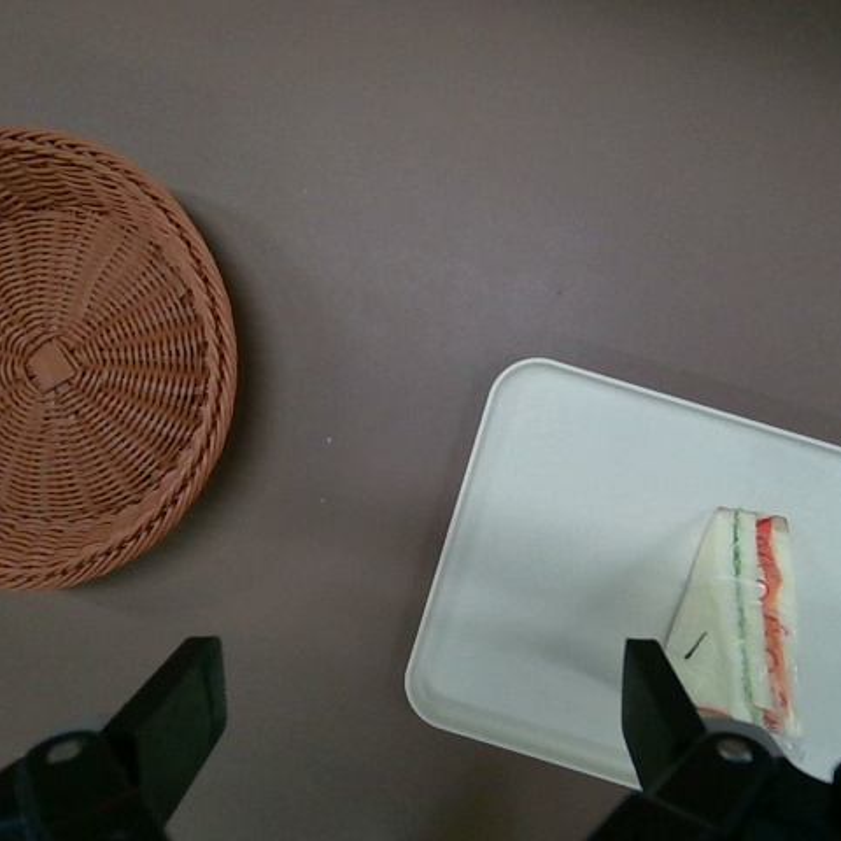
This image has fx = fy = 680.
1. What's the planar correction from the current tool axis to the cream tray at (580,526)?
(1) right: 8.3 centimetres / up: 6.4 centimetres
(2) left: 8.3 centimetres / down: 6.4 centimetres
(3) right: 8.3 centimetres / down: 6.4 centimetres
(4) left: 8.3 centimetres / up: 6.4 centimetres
3
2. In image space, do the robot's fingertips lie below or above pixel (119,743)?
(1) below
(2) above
2
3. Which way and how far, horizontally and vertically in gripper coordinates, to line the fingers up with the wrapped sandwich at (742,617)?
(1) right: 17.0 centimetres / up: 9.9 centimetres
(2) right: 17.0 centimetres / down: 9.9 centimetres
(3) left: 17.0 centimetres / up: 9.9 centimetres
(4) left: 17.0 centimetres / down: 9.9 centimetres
2
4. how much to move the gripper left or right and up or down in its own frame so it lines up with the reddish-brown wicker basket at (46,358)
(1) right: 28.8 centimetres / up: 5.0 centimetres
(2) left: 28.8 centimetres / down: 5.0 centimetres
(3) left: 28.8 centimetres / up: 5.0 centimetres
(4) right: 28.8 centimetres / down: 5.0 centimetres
3
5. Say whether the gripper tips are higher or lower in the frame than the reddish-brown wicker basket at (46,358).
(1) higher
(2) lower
2
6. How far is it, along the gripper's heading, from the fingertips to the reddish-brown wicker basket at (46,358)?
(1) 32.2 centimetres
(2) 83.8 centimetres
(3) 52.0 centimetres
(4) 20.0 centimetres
1
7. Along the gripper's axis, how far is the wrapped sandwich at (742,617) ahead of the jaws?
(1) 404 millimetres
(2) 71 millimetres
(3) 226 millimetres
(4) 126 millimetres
3
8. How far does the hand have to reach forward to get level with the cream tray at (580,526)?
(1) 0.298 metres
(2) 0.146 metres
1
